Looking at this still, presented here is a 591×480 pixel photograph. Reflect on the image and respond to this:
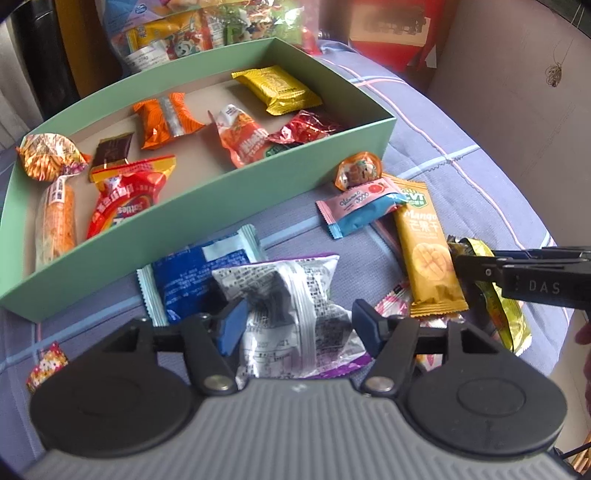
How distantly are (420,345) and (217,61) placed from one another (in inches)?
14.98

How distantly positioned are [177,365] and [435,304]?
185 mm

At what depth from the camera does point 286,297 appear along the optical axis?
0.14 m

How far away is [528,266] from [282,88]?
0.978 ft

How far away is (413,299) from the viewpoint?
18.6cm

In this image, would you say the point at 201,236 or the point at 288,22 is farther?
the point at 288,22

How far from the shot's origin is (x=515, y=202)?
26.7cm

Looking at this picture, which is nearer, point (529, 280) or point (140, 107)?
point (529, 280)

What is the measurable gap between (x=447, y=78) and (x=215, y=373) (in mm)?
1408

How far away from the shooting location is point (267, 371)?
141 mm

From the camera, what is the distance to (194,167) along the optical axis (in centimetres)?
24.2

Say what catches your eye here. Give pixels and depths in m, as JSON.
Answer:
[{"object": "blue packet", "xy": [184, 277], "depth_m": 0.177}, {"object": "jelly cup", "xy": [356, 171], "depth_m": 0.231}, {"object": "silver packet", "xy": [291, 306], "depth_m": 0.141}, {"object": "pink-blue sachet", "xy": [362, 208], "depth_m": 0.218}]

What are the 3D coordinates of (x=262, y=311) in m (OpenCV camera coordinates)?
(-0.020, 0.041, 0.149)

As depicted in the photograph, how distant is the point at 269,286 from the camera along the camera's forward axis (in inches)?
5.90

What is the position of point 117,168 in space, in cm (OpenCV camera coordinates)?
(-15.8, -6.0, 19.8)

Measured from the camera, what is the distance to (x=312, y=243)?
0.702 feet

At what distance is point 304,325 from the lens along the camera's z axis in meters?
0.14

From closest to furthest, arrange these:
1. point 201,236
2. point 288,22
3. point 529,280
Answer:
point 529,280
point 201,236
point 288,22
